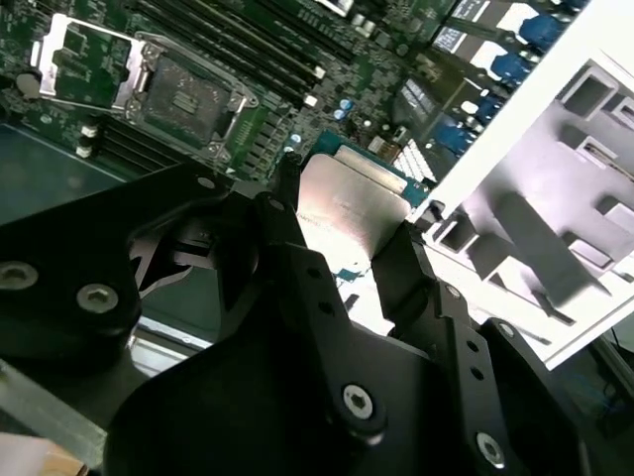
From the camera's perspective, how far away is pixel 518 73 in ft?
0.615

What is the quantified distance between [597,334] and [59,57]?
2.077ft

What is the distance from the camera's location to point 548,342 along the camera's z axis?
0.491 m

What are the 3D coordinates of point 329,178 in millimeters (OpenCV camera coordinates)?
(5, -20, 138)

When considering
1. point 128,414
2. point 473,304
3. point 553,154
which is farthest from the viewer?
point 473,304

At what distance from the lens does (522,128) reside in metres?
0.176

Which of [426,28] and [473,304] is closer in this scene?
[426,28]

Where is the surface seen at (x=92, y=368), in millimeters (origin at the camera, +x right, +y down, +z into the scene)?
(-35, 21, 61)

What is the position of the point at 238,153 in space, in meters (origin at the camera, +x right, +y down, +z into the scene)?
(-0.067, -0.072, 0.343)

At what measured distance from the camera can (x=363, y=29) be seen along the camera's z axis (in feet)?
0.750

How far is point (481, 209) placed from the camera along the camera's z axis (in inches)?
15.16

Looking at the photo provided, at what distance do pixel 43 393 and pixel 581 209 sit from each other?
0.444 meters

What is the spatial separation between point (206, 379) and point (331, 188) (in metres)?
0.091

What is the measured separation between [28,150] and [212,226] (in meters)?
0.310

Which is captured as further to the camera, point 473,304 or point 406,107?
point 473,304

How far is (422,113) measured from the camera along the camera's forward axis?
23.8 centimetres

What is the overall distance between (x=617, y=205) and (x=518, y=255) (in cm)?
10.0

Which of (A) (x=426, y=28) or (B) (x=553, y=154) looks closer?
(A) (x=426, y=28)

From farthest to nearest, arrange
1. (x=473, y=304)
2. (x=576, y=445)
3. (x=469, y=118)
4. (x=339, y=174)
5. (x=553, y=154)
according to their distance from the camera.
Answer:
(x=473, y=304) > (x=553, y=154) > (x=469, y=118) > (x=339, y=174) > (x=576, y=445)

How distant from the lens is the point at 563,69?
16.2 centimetres

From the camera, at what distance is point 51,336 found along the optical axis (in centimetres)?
5.6

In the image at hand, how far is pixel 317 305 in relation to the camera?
3.02 inches

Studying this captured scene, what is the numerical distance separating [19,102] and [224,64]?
7.04 inches
